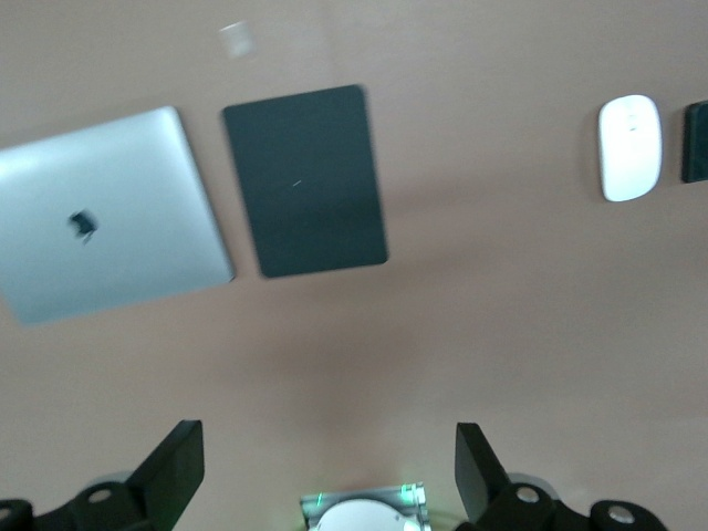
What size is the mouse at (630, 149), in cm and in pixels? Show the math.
Actual size ≈ 11.1 cm
Edges: (628, 95), (633, 198)
Apparent size = √((633 − 628)² + (198 − 95)²) = 103 px
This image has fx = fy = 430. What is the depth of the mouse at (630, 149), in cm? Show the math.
Distance = focal length × actual size ÷ apparent size = 430 × 11.1 ÷ 103 = 46.3 cm
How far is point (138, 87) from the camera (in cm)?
46.1
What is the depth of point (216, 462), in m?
0.65
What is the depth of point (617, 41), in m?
0.43
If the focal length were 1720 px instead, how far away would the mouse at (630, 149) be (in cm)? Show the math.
Distance = focal length × actual size ÷ apparent size = 1720 × 11.1 ÷ 103 = 185.4 cm
